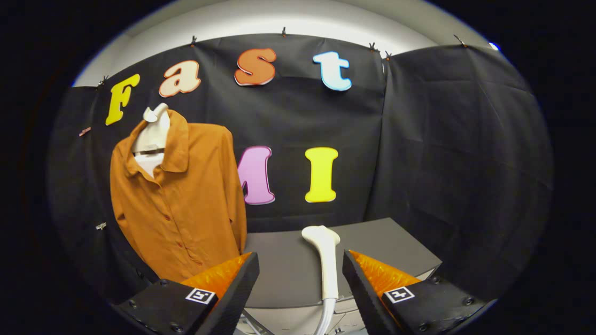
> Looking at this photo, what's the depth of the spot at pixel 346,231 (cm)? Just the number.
52.1
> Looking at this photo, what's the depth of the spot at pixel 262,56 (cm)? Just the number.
67.4
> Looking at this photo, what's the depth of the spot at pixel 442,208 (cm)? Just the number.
59.8
